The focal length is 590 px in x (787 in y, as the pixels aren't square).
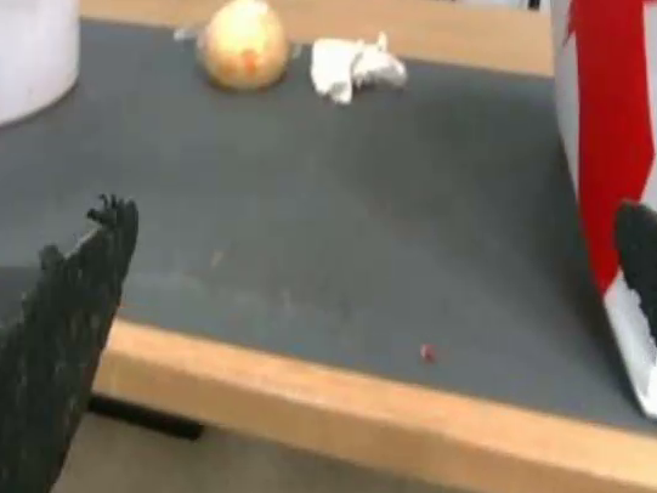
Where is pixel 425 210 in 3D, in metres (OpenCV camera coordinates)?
(0.065, -0.019, 0.393)

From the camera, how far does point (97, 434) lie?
1221mm

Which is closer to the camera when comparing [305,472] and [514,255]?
[514,255]

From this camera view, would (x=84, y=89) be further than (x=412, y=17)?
No

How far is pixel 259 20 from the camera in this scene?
514 mm

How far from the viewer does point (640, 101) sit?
0.243 metres

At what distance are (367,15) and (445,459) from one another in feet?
1.912

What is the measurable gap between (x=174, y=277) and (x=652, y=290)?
0.862 feet

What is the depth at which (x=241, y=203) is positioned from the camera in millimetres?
387

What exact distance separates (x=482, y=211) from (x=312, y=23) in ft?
1.308

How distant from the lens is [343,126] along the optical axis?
47.9 cm

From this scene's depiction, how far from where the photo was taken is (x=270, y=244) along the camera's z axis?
357 mm

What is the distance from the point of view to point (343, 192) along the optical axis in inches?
15.92

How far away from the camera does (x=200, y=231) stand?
1.187 feet

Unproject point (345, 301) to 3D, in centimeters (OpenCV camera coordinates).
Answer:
(0.9, 2.2, 32.0)

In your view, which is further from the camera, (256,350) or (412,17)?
(412,17)

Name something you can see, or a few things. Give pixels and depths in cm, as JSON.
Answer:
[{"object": "crumpled tissue", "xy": [354, 68], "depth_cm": 51.9}]

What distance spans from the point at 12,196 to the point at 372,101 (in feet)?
0.948
